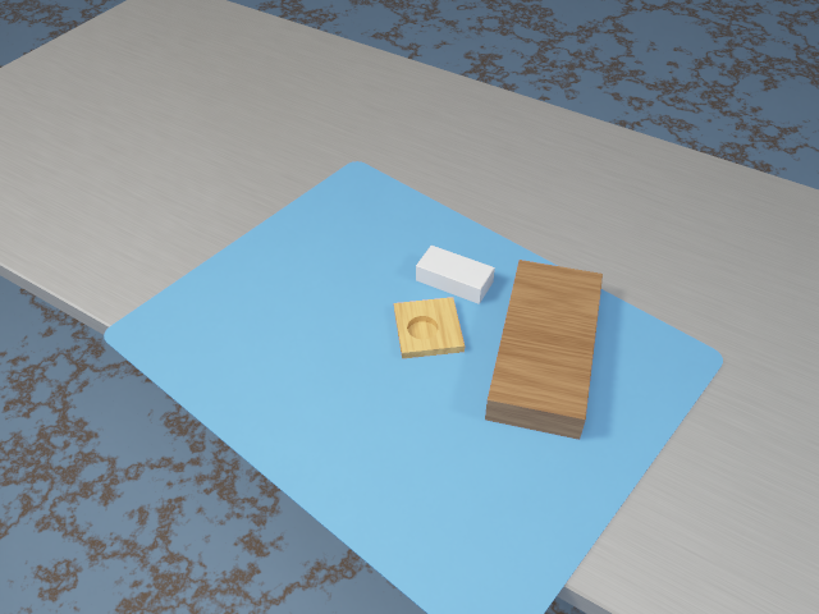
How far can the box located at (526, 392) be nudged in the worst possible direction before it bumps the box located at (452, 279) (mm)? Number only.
23
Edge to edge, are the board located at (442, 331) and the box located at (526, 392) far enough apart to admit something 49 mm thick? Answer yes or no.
No
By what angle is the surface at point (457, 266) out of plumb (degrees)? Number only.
90
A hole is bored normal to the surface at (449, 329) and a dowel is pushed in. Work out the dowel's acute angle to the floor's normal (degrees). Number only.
0
